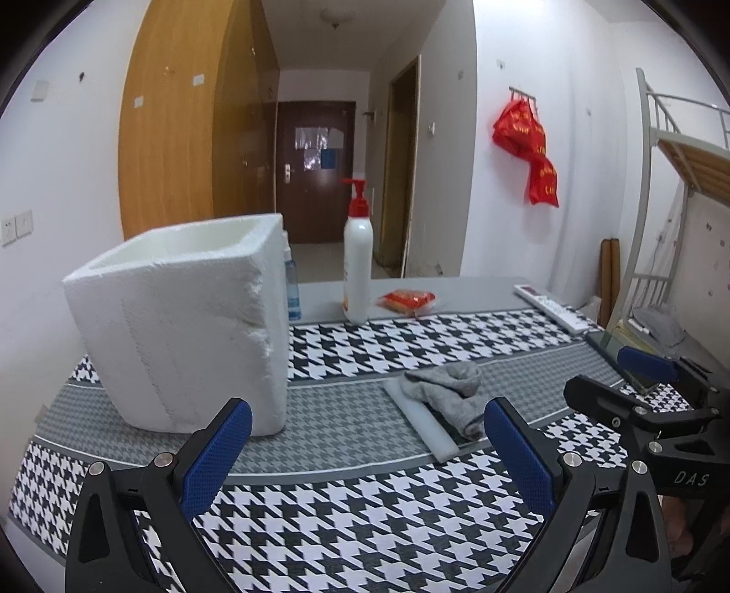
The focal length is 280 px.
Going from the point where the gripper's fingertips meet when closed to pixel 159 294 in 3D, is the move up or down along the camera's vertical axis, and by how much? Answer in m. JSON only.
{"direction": "up", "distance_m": 0.049}

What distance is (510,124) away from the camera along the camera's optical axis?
3.278 feet

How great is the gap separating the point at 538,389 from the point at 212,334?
33.6 cm

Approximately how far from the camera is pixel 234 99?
115.6 centimetres

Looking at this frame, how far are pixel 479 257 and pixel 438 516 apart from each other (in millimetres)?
1467

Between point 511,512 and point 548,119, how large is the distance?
1868mm

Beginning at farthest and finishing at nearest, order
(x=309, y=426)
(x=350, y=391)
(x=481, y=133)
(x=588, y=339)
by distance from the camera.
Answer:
(x=481, y=133) → (x=588, y=339) → (x=350, y=391) → (x=309, y=426)

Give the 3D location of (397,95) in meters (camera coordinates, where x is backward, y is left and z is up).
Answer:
(-2.099, -0.295, 2.165)

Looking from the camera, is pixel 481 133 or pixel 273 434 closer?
pixel 273 434

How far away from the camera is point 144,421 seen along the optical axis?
18.9 centimetres

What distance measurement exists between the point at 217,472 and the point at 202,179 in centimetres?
142.1

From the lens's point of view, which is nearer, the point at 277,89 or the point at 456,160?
the point at 456,160

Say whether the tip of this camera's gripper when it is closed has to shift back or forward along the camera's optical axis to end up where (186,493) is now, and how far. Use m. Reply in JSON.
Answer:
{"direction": "back", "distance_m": 0.076}

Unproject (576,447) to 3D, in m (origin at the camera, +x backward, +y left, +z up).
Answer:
(-0.201, -0.211, -0.130)

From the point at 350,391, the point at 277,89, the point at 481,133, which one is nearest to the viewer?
the point at 350,391

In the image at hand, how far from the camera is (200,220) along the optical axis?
115.0cm

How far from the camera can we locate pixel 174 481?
5.5 centimetres

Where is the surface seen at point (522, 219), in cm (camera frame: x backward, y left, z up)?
(-136.7, -89.4, 56.2)

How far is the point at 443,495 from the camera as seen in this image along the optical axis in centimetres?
17.8

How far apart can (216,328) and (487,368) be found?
29.5 cm

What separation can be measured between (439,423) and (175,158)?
4.942 feet

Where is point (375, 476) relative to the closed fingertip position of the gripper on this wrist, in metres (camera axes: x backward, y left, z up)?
(-0.064, -0.007, -0.090)

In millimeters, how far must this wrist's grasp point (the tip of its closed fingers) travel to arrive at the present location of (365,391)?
160

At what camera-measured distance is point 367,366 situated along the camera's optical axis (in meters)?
0.320

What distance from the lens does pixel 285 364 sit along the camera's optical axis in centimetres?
28.2

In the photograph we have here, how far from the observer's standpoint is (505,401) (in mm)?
99
